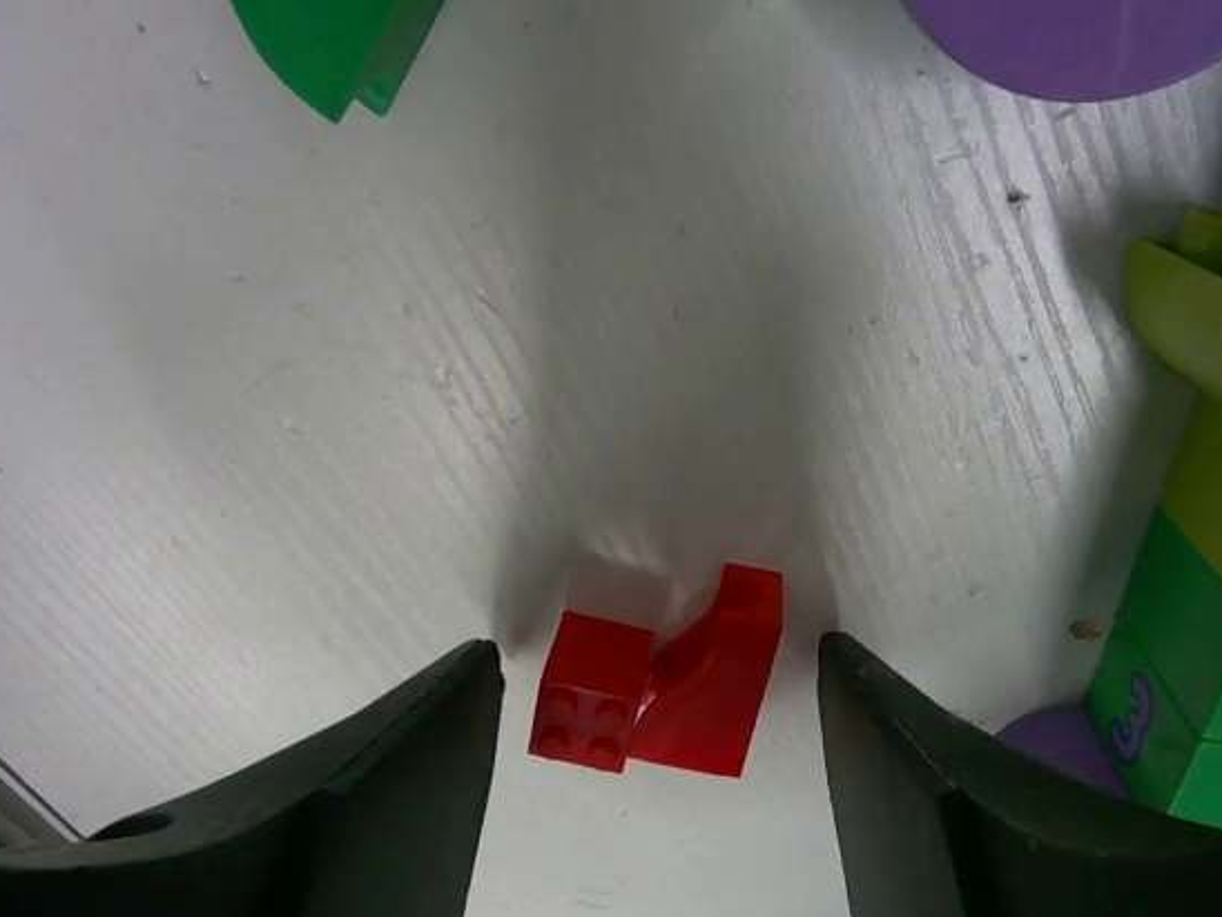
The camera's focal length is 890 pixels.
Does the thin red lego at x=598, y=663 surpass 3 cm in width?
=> no
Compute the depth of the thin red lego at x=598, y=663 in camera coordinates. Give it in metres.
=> Estimated at 0.142 m.
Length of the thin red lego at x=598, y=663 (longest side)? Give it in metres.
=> I'd guess 0.024 m.
